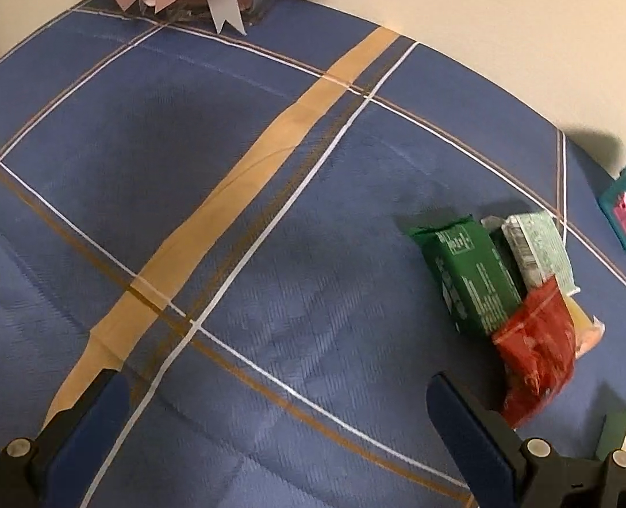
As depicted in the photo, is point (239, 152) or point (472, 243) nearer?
point (472, 243)

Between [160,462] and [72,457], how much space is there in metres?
0.102

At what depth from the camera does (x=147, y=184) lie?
0.683 ft

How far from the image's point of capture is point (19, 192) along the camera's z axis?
19.2 cm

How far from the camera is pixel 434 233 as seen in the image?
0.651ft

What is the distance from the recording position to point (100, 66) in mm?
260

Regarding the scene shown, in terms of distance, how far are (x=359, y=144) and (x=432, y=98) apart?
0.356 ft

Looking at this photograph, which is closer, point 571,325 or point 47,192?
point 571,325

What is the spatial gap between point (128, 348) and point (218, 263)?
6.9 centimetres

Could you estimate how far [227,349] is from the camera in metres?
0.173

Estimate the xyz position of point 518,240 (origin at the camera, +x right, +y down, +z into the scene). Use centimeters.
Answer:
(13.5, -1.0, 20.4)

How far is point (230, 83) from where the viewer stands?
0.260 m

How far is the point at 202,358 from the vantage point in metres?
0.169

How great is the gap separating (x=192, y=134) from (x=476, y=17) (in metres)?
0.319

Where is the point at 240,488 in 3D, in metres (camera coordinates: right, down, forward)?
(-0.033, 0.115, 0.144)

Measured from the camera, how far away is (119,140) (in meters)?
0.222

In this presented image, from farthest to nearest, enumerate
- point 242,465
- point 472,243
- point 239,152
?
point 239,152, point 472,243, point 242,465

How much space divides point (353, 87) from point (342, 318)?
0.649ft

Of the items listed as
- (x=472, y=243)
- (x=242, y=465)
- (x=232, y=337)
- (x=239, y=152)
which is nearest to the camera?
(x=242, y=465)

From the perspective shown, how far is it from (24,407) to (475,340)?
271mm

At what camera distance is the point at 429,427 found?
17.2 centimetres

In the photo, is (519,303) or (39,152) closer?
(519,303)

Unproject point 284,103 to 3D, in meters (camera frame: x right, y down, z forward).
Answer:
(-0.020, -0.117, 0.256)
